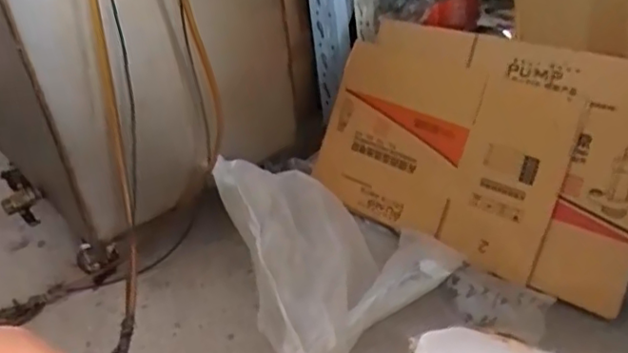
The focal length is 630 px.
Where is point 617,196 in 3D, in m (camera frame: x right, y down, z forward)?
(0.450, 0.030, 0.926)

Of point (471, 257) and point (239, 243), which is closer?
point (471, 257)

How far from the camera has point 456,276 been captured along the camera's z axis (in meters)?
1.012

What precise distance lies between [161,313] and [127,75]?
40.7 centimetres

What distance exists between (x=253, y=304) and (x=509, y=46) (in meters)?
0.605

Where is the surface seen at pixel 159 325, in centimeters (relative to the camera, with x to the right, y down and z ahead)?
(-25.9, 25.1, 107.7)

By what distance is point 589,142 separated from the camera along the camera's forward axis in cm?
95.7

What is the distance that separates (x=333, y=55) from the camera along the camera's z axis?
1449 mm

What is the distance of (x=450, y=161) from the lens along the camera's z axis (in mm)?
1107

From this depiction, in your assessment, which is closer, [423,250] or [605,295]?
[605,295]

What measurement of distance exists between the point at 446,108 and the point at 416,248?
0.271 metres

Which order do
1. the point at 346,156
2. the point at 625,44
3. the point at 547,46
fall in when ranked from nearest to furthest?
the point at 625,44
the point at 547,46
the point at 346,156

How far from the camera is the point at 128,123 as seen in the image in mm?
1072

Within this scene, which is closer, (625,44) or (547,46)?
(625,44)

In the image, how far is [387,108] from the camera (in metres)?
1.187

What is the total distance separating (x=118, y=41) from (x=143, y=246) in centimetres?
43.0

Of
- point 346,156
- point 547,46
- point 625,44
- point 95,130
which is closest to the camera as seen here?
point 625,44

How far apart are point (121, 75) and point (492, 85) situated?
61.0cm

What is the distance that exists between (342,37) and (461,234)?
565mm

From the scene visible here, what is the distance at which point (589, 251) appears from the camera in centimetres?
95.1

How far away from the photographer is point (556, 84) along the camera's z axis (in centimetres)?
99.0

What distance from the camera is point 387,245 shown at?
3.869 ft

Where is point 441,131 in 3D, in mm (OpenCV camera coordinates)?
(225, -79, 1103)
